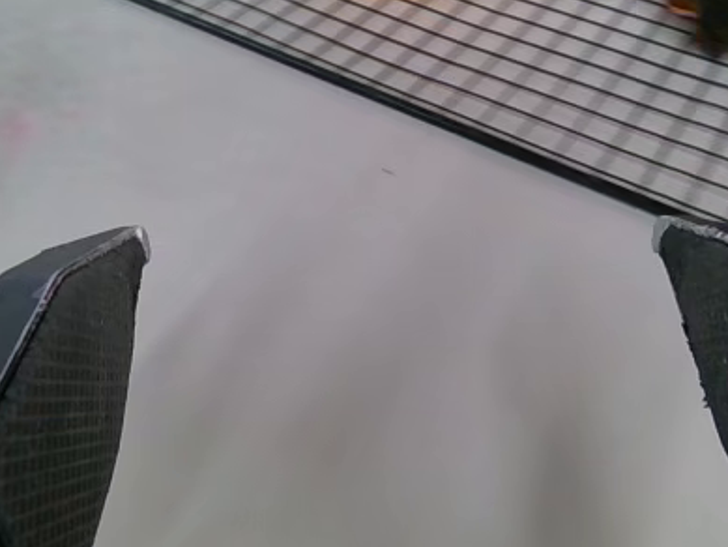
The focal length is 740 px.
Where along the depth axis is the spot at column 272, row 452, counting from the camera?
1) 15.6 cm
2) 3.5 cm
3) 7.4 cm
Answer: 1
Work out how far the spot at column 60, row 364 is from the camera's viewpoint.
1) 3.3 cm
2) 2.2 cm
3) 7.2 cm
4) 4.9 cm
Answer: 3
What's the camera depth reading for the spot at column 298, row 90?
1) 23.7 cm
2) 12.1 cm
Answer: 1
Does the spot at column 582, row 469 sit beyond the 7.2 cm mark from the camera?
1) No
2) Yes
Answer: 2
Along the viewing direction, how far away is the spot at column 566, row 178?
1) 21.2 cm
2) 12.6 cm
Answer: 1
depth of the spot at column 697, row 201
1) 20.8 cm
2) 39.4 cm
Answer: 1
